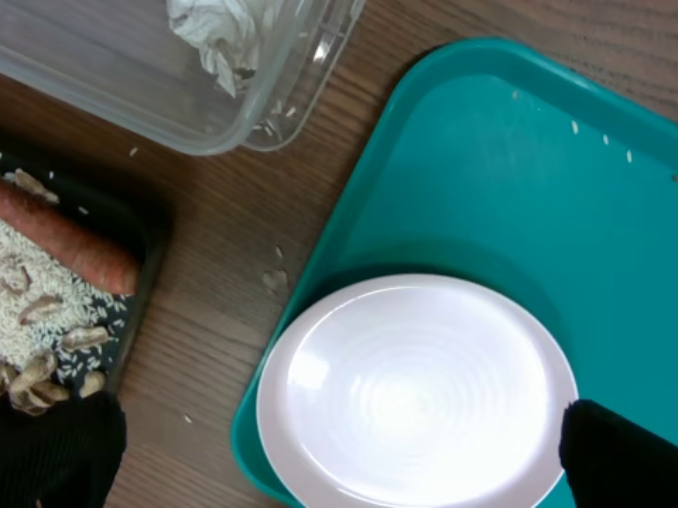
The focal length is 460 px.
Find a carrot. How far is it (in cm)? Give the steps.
Location: (86, 253)
Endpoints: (33, 240), (54, 209)
Size in the image = sqrt((54 - 33)**2 + (240 - 209)**2) = 37 px
Actual size ~ 2.1 cm
Distance = focal length * actual size / size in the image = 460 * 2.1 / 37 = 26.1 cm
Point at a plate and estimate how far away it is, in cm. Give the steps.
Location: (417, 388)
Endpoints: (259, 391), (577, 391)
Size in the image = 577 - 259 = 318 px
Actual size ~ 18.9 cm
Distance = focal length * actual size / size in the image = 460 * 18.9 / 318 = 27.3 cm
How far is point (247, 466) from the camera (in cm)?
30.1
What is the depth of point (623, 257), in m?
0.255
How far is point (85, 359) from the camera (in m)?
0.296
